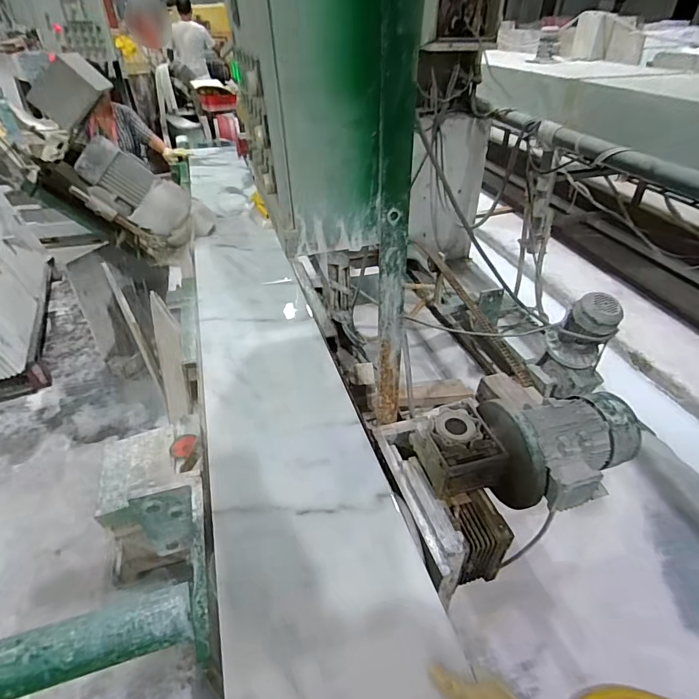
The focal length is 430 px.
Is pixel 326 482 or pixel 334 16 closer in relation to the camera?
pixel 334 16

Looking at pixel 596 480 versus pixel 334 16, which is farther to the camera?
pixel 596 480

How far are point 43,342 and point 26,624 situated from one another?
1493 millimetres

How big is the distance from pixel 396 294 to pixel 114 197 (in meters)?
1.204

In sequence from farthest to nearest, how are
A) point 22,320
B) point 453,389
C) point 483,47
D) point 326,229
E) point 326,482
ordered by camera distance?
point 483,47 > point 22,320 > point 453,389 > point 326,482 > point 326,229

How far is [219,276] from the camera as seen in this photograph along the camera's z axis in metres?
1.370

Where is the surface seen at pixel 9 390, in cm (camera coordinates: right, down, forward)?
(-156.8, 18.7, 198.2)

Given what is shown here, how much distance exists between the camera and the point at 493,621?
1247 millimetres

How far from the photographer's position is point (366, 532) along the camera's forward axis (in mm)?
691

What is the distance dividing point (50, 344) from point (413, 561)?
2.344m

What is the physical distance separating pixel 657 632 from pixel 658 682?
12.3 centimetres

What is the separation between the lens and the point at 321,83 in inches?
22.23

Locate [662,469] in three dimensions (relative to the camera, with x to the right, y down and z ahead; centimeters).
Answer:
(120.6, 46.1, 165.9)

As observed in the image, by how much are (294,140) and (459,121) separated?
2.289 m

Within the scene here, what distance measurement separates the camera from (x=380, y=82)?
57.4 cm

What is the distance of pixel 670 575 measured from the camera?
1345 millimetres

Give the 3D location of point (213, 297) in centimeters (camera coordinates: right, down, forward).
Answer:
(-39.9, -15.2, 125.9)

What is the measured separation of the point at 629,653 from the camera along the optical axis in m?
1.232

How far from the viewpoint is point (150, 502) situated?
0.820 meters

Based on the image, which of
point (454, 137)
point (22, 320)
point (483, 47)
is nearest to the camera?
point (22, 320)

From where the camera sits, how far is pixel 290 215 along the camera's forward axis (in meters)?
0.653

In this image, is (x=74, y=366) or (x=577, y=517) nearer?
(x=577, y=517)

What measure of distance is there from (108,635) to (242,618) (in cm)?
26.4
